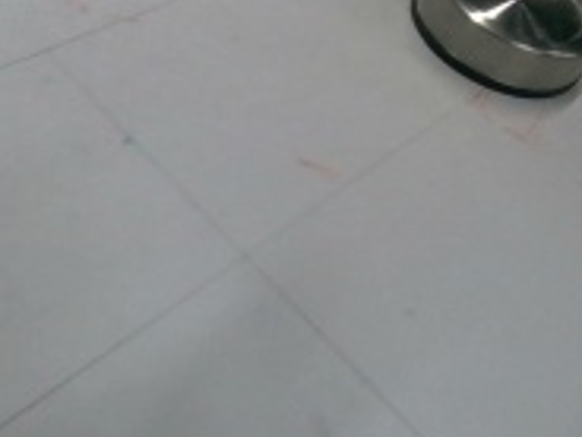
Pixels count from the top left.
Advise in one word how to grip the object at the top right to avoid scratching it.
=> Gently
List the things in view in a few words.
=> Round metal object, pale lined surface, reddish marks
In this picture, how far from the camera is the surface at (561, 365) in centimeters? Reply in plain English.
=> 19.5 cm or so.
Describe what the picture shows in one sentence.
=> A round, shiny metal object with a black bottom edge sits at the top right of a pale surface marked with thin crossing lines and a few faint reddish smudges.
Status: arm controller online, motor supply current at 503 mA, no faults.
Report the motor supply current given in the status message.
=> The motor supply current is 503 mA.
